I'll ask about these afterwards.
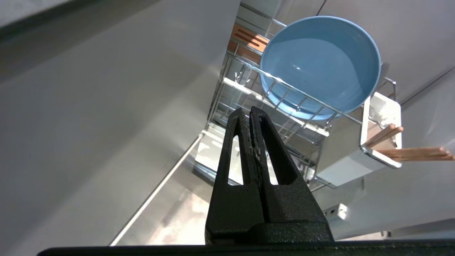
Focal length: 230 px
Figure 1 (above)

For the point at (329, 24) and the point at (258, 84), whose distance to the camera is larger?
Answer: point at (258, 84)
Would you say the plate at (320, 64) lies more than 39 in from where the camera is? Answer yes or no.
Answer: No
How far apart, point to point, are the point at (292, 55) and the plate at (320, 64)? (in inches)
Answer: 2.2
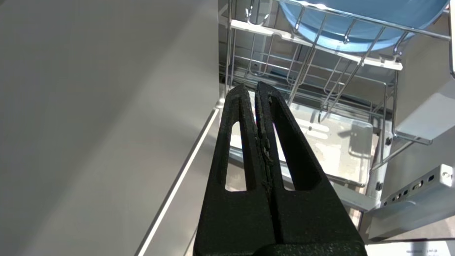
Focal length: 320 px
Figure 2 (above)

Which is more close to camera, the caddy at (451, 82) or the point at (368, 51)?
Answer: caddy at (451, 82)
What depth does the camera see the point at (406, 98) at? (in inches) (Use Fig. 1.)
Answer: 22.0
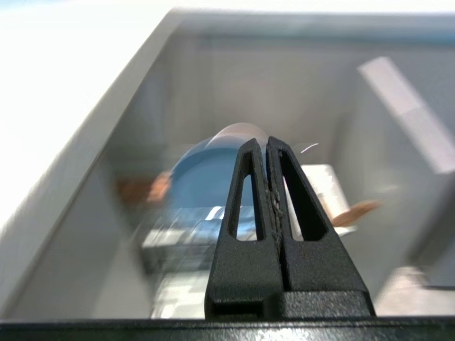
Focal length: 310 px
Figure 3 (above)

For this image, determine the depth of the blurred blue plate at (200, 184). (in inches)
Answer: 21.6
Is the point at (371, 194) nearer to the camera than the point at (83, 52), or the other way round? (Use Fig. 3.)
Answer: point at (83, 52)
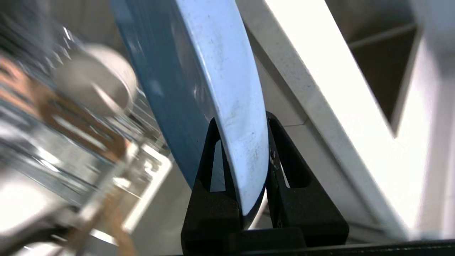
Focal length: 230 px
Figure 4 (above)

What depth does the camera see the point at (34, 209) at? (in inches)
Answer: 30.1
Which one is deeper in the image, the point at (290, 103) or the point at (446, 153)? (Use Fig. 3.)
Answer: point at (290, 103)
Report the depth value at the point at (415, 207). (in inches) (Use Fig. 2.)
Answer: 22.2
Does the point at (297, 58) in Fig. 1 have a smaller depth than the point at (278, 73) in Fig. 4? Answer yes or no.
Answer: No
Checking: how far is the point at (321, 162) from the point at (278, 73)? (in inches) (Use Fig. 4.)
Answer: 7.5
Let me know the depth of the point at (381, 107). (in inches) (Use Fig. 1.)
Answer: 18.9
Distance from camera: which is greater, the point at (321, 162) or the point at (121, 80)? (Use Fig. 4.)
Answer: point at (321, 162)
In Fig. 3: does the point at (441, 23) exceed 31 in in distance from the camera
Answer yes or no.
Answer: No
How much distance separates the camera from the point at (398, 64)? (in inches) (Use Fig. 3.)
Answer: 22.7
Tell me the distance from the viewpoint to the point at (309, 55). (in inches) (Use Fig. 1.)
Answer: 17.2
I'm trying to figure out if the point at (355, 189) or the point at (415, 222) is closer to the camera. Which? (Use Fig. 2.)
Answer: point at (415, 222)
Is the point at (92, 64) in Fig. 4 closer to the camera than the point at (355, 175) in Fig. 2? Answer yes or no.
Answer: Yes
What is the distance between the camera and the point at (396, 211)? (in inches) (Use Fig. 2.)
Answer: 24.3
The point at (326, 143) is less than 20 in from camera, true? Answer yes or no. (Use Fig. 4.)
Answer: Yes
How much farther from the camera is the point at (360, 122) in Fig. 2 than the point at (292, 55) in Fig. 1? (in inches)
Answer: 11.6
